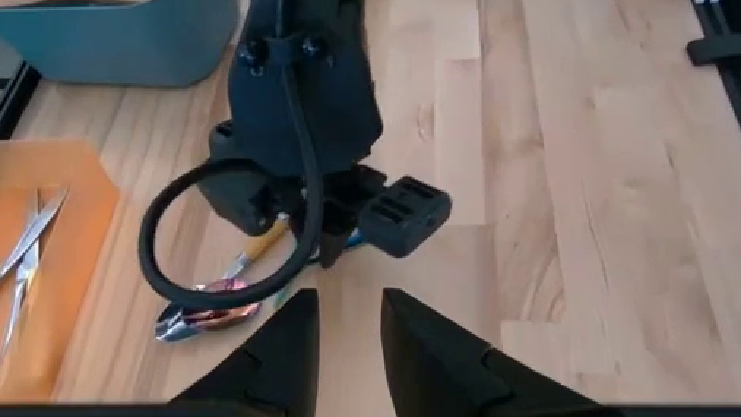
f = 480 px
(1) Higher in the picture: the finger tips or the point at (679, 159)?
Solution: the point at (679, 159)
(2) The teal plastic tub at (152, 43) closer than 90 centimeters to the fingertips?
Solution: yes
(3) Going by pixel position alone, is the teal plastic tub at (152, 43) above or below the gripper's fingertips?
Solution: above
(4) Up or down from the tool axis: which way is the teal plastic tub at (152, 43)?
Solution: up
